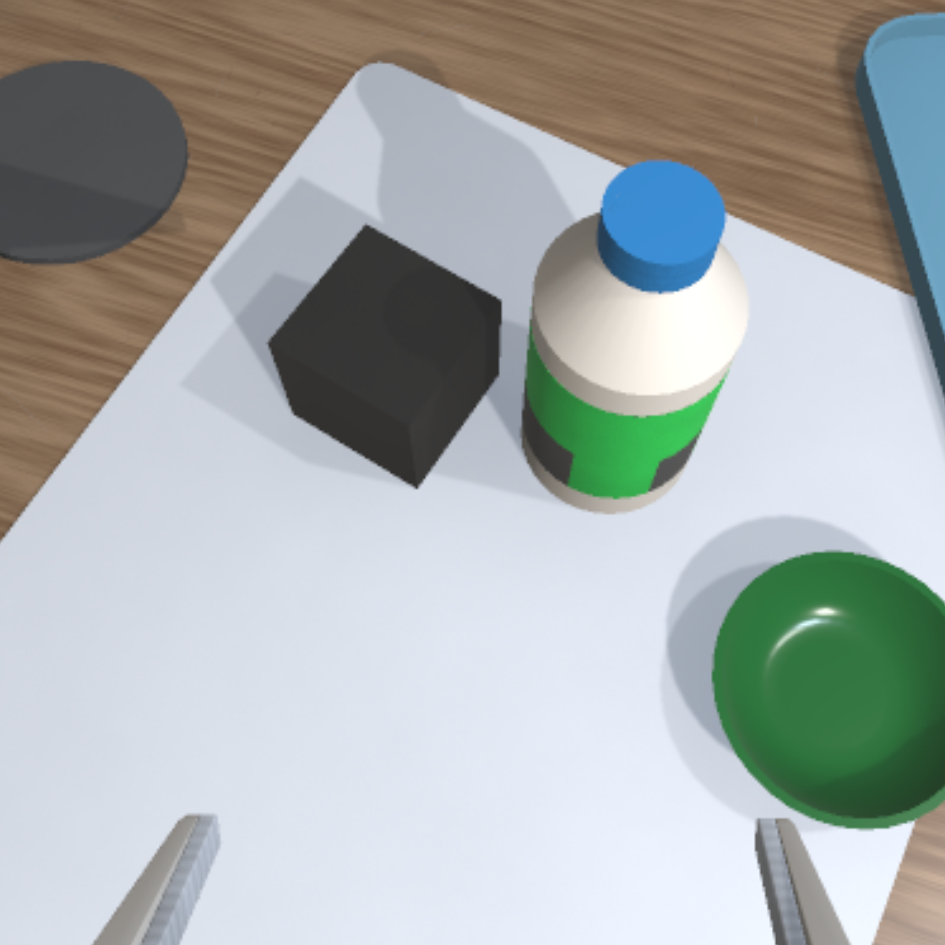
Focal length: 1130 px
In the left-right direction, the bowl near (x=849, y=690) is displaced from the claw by ninety-nine millimetres right.
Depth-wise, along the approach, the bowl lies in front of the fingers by one hundred ninety-seven millimetres.
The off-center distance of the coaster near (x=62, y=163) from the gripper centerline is one hundred eighty millimetres left.
